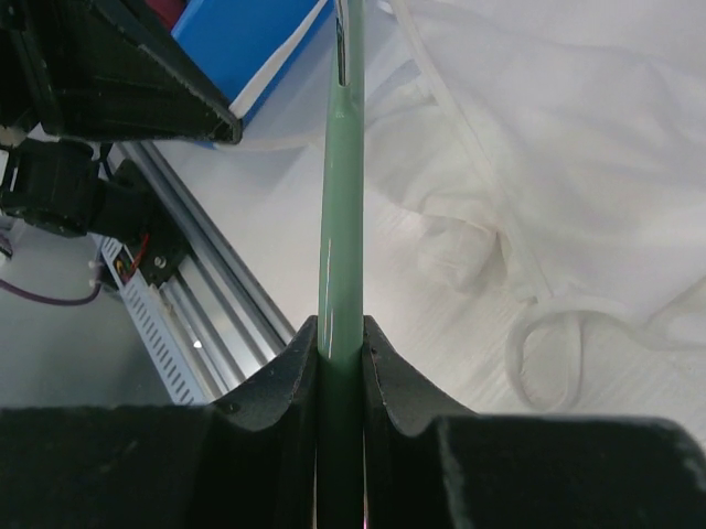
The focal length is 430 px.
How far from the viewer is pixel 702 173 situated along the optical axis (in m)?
0.236

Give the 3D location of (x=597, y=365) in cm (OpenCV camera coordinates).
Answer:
(14.7, 5.8, 25.7)

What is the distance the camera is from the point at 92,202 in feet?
1.462

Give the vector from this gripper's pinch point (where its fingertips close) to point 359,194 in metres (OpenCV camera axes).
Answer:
(0.005, -0.041, -0.027)

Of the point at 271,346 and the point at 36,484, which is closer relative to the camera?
the point at 36,484

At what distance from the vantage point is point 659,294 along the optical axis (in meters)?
0.226

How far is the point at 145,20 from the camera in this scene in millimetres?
188

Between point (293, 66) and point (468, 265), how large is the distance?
11.67 inches

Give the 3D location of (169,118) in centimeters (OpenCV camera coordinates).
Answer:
(-8.9, -7.3, 20.8)

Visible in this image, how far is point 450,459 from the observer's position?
0.113ft

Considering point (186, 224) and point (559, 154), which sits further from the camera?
point (186, 224)

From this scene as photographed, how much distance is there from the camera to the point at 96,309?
552mm

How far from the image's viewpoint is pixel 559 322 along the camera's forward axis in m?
0.272

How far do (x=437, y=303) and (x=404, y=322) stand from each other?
3.0 centimetres

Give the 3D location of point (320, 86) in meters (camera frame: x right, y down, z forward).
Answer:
(-0.032, -0.178, 0.422)

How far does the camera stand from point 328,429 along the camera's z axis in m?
0.101

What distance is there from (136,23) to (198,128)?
0.049 m

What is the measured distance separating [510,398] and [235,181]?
0.341 m

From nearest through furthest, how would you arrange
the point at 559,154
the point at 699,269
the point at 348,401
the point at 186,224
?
the point at 348,401 < the point at 699,269 < the point at 559,154 < the point at 186,224

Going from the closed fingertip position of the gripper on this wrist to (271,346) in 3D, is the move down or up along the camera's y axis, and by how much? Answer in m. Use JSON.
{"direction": "down", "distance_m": 0.051}

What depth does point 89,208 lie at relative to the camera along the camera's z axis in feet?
1.453

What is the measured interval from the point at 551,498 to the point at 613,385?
0.873 ft

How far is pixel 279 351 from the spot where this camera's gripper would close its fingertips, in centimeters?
25.0

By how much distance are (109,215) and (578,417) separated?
1.716 ft

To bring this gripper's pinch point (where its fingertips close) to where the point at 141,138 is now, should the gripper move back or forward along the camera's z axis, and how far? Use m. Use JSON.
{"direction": "forward", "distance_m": 0.064}

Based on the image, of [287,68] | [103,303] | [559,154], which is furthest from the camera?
[103,303]

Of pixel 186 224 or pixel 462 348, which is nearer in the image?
pixel 462 348
